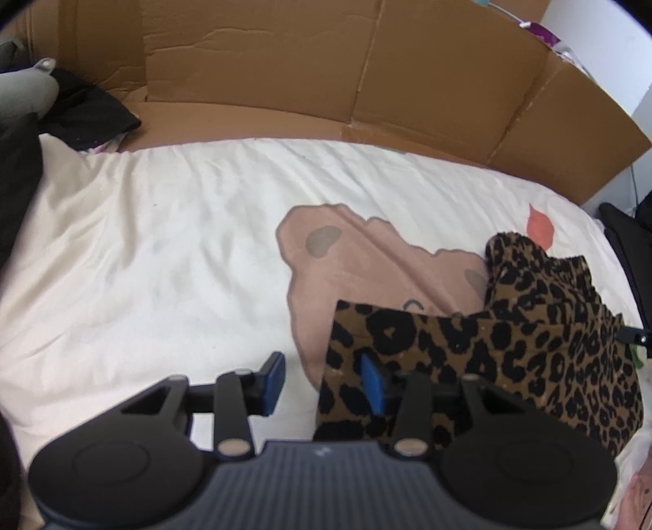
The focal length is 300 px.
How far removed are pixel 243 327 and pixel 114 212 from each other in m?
0.14

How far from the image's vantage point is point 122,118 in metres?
0.24

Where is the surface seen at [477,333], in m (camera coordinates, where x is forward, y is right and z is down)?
(0.157, 0.089, 0.028)

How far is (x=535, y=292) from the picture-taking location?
185 millimetres

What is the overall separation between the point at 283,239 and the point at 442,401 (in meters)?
0.16

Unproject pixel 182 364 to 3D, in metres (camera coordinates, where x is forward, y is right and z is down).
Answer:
(0.161, -0.085, 0.047)

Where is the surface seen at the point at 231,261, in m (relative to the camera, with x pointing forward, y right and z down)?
(0.200, -0.064, -0.017)

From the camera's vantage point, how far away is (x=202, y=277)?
0.621 feet

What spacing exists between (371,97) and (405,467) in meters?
0.39

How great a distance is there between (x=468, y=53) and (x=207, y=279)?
0.38 m

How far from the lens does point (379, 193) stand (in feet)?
0.86

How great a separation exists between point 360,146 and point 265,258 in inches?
6.98

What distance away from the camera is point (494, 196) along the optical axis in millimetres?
305

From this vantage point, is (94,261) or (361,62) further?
(361,62)

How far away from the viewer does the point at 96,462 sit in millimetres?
42

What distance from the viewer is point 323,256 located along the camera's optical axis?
0.22m

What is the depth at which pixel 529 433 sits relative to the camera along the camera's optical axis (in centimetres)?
5.3

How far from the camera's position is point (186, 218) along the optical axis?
20.6cm

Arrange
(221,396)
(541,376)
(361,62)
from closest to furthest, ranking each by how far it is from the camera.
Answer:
(221,396), (541,376), (361,62)

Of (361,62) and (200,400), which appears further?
(361,62)

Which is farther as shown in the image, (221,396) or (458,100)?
(458,100)

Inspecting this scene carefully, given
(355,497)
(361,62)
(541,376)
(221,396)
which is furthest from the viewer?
(361,62)

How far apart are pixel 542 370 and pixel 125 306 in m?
0.28
